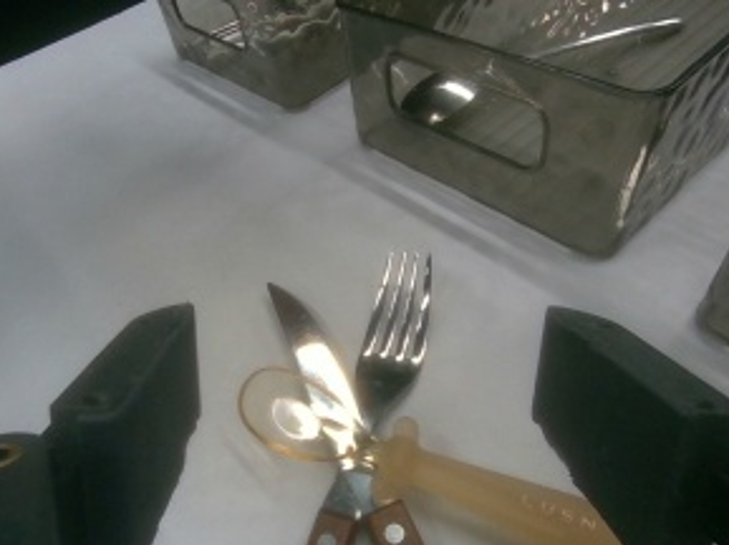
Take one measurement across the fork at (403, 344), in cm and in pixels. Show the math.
Physical span ≈ 2.4 cm
Endpoints: (367, 334), (426, 350)
Span in the image = √((426 − 367)² + (350 − 334)²) = 61 px
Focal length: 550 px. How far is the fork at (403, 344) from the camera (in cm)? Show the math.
Depth = focal length × physical span ÷ span in the image = 550 × 2.4 ÷ 61 = 21.6 cm
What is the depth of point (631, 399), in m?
0.08
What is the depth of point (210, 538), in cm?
18.0
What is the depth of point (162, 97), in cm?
38.2
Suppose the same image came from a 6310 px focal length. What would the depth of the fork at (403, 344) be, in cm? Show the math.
Depth = focal length × physical span ÷ span in the image = 6310 × 2.4 ÷ 61 = 248.3 cm
